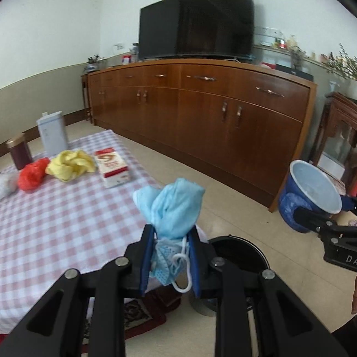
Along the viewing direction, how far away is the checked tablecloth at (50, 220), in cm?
Approximately 22.3 cm.
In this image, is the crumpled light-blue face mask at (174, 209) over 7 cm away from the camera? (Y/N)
Y.
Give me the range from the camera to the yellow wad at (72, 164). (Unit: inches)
Approximately 12.0 in.
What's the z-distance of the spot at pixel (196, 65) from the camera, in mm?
Approximately 826 mm.
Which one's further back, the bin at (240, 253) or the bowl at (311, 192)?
The bin.
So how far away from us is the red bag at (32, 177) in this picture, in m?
Approximately 0.272 m.
